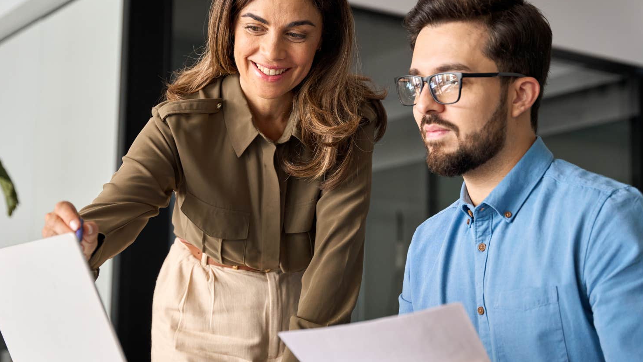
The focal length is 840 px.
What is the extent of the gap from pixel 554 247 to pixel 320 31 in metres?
0.73

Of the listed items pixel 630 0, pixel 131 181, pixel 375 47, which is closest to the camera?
pixel 131 181

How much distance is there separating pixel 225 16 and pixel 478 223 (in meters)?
0.69

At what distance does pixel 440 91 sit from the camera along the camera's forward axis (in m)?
1.26

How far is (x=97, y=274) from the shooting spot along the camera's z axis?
1239mm

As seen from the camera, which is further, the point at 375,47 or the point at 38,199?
the point at 375,47

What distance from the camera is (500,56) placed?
1291mm

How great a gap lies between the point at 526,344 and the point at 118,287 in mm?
2613

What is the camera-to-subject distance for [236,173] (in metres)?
1.67

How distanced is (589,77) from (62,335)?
4.88 metres

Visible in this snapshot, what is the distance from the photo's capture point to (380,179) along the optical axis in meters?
4.39

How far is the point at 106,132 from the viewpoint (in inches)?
142

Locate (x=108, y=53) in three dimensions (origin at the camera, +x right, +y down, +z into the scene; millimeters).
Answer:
(-917, -547, 3626)

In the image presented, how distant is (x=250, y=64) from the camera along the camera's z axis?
164cm

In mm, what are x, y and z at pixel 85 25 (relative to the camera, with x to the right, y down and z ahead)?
(-1009, -663, 3590)

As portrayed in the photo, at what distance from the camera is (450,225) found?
4.47 ft

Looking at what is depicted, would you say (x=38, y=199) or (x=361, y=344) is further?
(x=38, y=199)

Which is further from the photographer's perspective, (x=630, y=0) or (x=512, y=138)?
(x=630, y=0)

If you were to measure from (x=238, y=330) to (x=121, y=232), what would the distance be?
0.32 meters

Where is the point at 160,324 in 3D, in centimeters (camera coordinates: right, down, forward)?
(-31, 28, 165)

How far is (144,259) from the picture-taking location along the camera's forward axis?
139 inches

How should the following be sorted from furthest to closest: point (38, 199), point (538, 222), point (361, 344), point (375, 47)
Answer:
point (375, 47)
point (38, 199)
point (538, 222)
point (361, 344)

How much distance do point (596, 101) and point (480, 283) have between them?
14.6 feet
